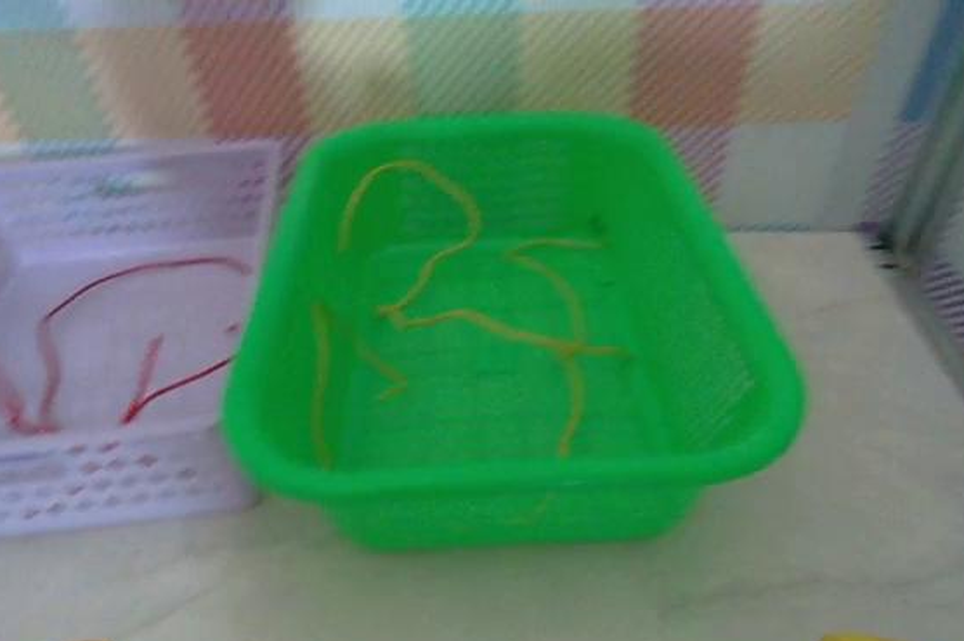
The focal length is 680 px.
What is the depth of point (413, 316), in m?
0.503
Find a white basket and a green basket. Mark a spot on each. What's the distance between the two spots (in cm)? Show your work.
White basket: at (21, 234), depth ≈ 57.7 cm
Green basket: at (503, 394), depth ≈ 43.9 cm
Offset across the image ≈ 42.6 cm
Depth offset = 57.7 - 43.9 = 13.8 cm
Distance = sqrt(offset across the image^2 + depth offset^2) = sqrt(42.6^2 + 13.8^2) = 44.8 cm
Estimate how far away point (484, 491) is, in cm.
27.5
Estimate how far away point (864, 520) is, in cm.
36.6
